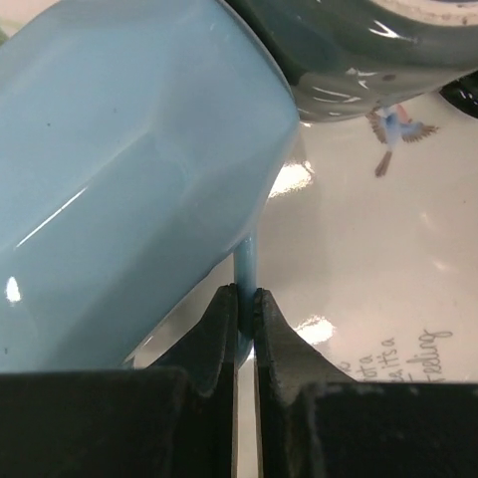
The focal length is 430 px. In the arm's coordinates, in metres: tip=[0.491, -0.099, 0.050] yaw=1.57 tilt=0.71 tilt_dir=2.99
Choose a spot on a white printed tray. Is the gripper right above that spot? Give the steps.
White printed tray: at (377, 279)
Where the gripper would land: (237, 301)
Gap right in the picture ~ 0.059 m
Gap up in the picture ~ 0.008 m
Picture right, in the arm's axes = (cos(yaw), sin(yaw)) = (cos(1.57), sin(1.57)) = (0.001, 1.000)
Picture up, in the arm's axes = (-sin(yaw), cos(yaw)) = (-1.000, 0.001)
Move = gap right * picture right + gap up * picture up = 0.059 * (0.001, 1.000) + 0.008 * (-1.000, 0.001) = (-0.008, 0.059) m
Target = tip + move = (0.491, -0.099) + (-0.008, 0.059) = (0.483, -0.040) m
Length of the move = sqrt((-0.008)**2 + 0.059**2) = 0.060 m
Lined up (within 0.02 m)? 0.060 >= 0.02, so no
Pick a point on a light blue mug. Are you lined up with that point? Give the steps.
Light blue mug: at (50, 189)
Where the gripper would land: (237, 301)
Gap right in the picture ~ -0.046 m
Gap up in the picture ~ 0.044 m
Picture right, in the arm's axes = (cos(yaw), sin(yaw)) = (cos(1.57), sin(1.57)) = (0.001, 1.000)
Picture up, in the arm's axes = (-sin(yaw), cos(yaw)) = (-1.000, 0.001)
Move = gap right * picture right + gap up * picture up = -0.046 * (0.001, 1.000) + 0.044 * (-1.000, 0.001) = (-0.044, -0.046) m
Target = tip + move = (0.491, -0.099) + (-0.044, -0.046) = (0.447, -0.145) m
Length of the move = sqrt((-0.044)**2 + (-0.046)**2) = 0.064 m
Lined up (within 0.02 m)? 0.064 >= 0.02, so no
